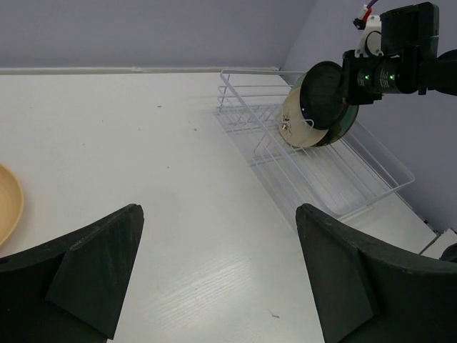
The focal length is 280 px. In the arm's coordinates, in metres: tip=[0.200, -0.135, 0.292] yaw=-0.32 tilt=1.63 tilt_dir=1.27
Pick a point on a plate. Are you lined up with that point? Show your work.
Plate: at (11, 194)
Spot straight below the gripper: (151, 334)
Error right in the picture: about -0.225 m
Error up in the picture: about 0.153 m
Picture right, in the arm's axes = (cos(yaw), sin(yaw)) = (cos(-0.32), sin(-0.32)) = (0.949, -0.315)
Picture up, in the arm's axes = (-sin(yaw), cos(yaw)) = (0.315, 0.949)
Move = error right * picture right + error up * picture up = -0.225 * (0.949, -0.315) + 0.153 * (0.315, 0.949) = (-0.165, 0.216) m
New position = tip + move = (0.200, -0.135) + (-0.165, 0.216) = (0.035, 0.081) m
Length of the move = sqrt((-0.165)^2 + 0.216^2) = 0.272 m
Lined up (within 0.02 m)? 0.272 >= 0.02, so no
